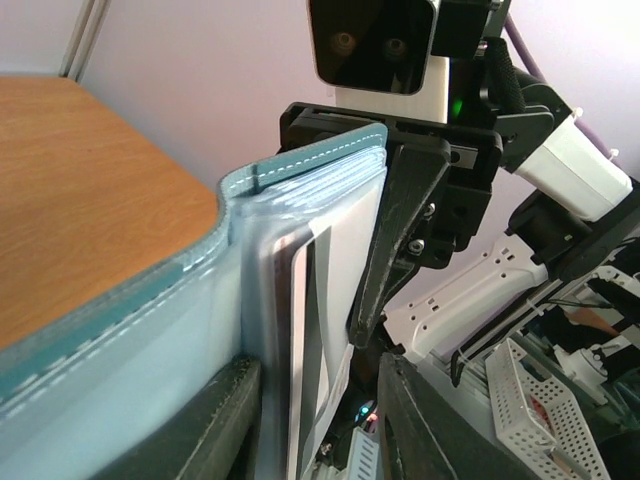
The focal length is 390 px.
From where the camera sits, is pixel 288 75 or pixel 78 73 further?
pixel 78 73

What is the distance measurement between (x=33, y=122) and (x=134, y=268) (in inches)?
12.36

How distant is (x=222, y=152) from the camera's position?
791mm

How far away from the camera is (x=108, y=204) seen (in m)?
0.580

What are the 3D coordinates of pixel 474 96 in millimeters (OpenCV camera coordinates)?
(99, -88, 245)

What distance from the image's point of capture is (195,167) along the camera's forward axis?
2.667ft

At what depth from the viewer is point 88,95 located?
0.765 m

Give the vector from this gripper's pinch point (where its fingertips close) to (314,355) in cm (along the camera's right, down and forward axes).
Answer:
(-0.1, -0.3, 0.5)

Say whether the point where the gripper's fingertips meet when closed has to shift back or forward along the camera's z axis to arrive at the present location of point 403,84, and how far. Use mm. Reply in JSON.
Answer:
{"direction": "forward", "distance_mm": 53}

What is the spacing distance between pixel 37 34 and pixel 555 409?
133.8 centimetres

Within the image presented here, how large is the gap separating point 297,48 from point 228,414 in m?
0.726

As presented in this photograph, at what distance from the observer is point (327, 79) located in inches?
6.07

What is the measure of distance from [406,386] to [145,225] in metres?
0.594

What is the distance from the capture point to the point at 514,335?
3.948 feet

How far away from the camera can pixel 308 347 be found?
3.75 inches

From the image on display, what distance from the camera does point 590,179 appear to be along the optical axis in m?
0.345

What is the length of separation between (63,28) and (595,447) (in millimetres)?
1322

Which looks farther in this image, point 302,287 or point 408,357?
point 408,357

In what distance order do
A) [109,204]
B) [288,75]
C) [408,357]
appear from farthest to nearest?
[288,75]
[109,204]
[408,357]

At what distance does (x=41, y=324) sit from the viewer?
397mm

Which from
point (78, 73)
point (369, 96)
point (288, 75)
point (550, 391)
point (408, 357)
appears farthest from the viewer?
point (550, 391)

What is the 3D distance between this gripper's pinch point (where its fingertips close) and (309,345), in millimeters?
8

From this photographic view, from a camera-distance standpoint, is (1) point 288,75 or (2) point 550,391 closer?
(1) point 288,75

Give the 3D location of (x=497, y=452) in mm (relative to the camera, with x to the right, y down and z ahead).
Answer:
(26, 31, 56)

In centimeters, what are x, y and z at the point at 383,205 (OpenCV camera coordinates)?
(2.5, -1.2, 14.4)

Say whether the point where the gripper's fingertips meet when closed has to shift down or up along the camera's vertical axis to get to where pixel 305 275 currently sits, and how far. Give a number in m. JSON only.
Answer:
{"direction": "up", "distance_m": 0.025}

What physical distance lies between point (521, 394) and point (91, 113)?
98.6cm
